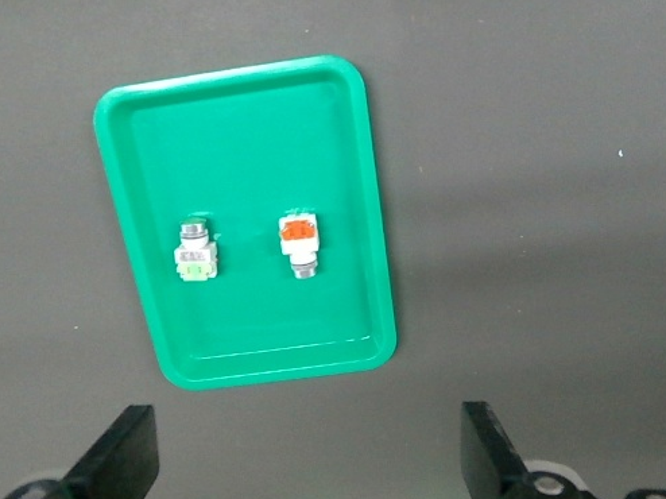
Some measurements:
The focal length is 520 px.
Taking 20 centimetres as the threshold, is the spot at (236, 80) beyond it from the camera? Yes
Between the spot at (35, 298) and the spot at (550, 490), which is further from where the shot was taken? The spot at (35, 298)
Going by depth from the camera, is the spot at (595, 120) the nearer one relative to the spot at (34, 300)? Yes
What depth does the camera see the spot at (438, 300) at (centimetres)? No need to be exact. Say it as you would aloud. Fifty-eight centimetres
